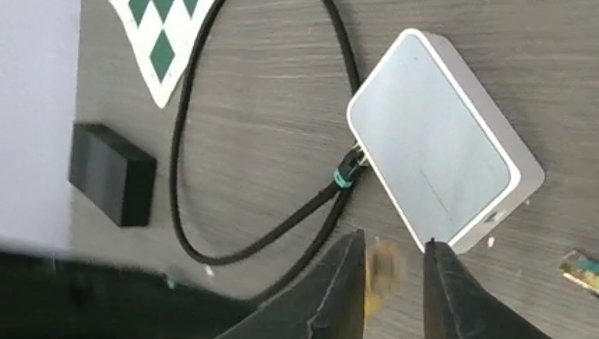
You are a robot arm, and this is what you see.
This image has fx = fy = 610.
Give an estimate of the distance between the point at (133,251) and the point at (319,208). [centimetres] Answer: 29.0 cm
the point at (168,338) further from lens than the point at (271,98) Answer: no
Is the point at (319,208) out past 57 cm from the camera? Answer: no
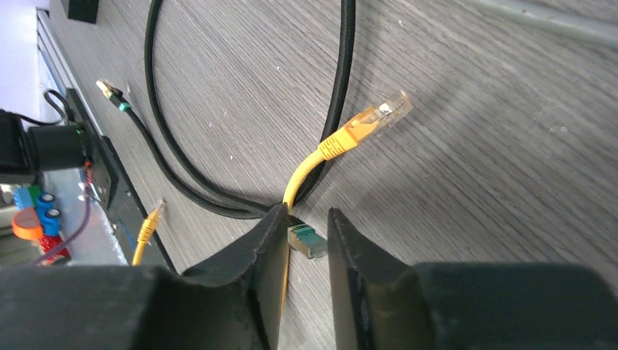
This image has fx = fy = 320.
Give an estimate of the distance between the point at (415,29) and the point at (270,235). [centimetres] Answer: 10.2 cm
the point at (275,297) further from lens than the point at (425,176) Answer: no
Is the point at (124,84) out past 74 cm from the camera? Answer: no
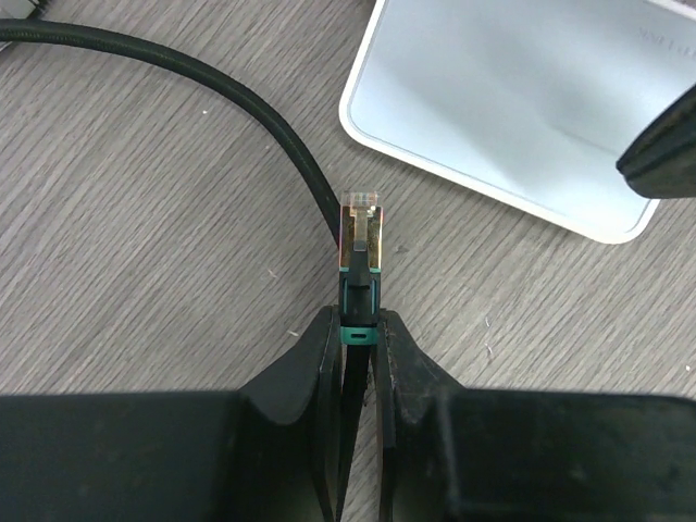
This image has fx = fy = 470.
Give an estimate of the distance between the point at (236,26) and the point at (545,189). [centimetres] Answer: 12.2 cm
Is the point at (160,64) out past 30 cm from the camera? Answer: no
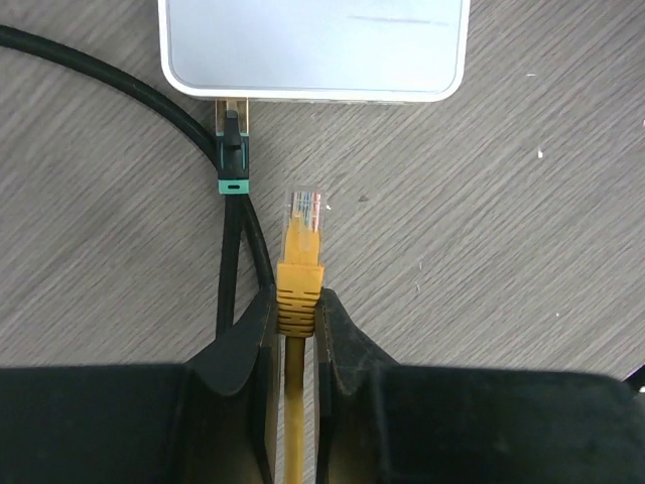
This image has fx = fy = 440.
Give an estimate of the distance between the point at (50,43) and the point at (49,132). [centimetres] Answer: 3.2 cm
Is the point at (49,132) out past 20 cm from the camera? Answer: no
